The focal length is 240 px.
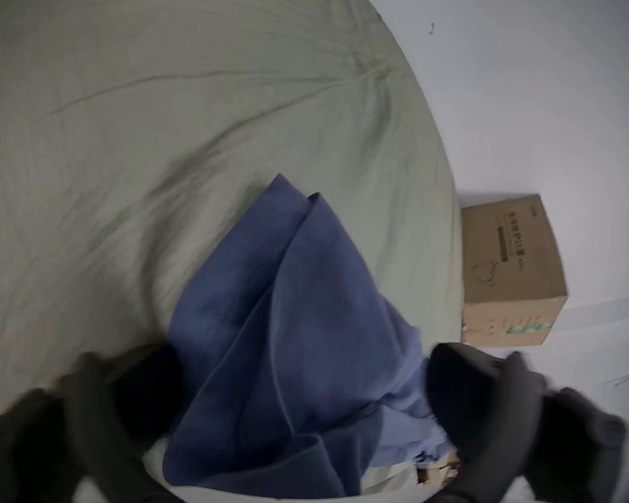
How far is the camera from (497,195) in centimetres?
101.8

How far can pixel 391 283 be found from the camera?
0.753 feet

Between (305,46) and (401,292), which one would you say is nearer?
(305,46)

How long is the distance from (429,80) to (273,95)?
1.004m

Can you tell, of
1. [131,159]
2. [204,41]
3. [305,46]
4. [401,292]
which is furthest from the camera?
[401,292]

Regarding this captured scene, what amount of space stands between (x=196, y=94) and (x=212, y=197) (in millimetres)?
51

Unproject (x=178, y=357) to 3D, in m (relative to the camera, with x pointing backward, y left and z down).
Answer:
(-0.068, 0.046, 0.037)

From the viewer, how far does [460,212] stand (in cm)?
106.0

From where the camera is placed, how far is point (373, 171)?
22.0cm

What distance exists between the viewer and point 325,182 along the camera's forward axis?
0.155 m

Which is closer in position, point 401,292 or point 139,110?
point 139,110

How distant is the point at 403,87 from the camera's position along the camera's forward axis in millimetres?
445

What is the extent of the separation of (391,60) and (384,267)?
1.750ft

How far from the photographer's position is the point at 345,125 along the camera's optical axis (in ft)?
0.611

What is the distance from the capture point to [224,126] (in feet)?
0.310

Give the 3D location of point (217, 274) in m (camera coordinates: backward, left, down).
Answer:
(-0.086, 0.037, 0.009)

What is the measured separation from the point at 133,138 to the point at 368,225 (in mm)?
177

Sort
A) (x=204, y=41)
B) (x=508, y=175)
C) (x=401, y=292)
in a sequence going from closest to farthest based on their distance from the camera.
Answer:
1. (x=204, y=41)
2. (x=401, y=292)
3. (x=508, y=175)

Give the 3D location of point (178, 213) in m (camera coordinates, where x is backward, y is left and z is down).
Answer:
(-0.077, 0.050, -0.013)

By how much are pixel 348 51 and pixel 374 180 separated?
18.5cm

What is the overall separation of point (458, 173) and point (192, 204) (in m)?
1.289

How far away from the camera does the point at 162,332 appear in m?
0.068
